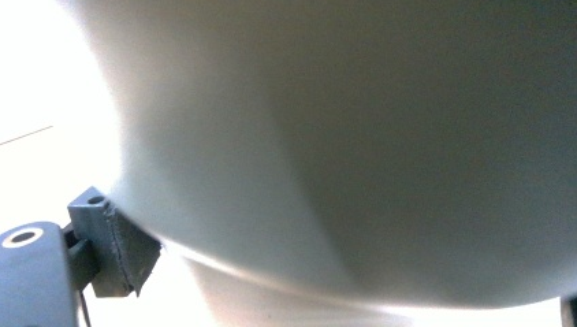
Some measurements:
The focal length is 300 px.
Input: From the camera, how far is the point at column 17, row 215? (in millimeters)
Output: around 155 mm
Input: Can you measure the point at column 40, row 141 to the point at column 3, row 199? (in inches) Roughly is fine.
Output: around 2 in
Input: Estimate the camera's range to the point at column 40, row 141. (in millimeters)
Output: around 199 mm
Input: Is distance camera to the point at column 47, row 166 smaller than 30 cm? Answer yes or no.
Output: yes
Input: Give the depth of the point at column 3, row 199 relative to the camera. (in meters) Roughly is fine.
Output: around 0.16 m
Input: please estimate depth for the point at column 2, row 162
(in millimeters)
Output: around 182 mm
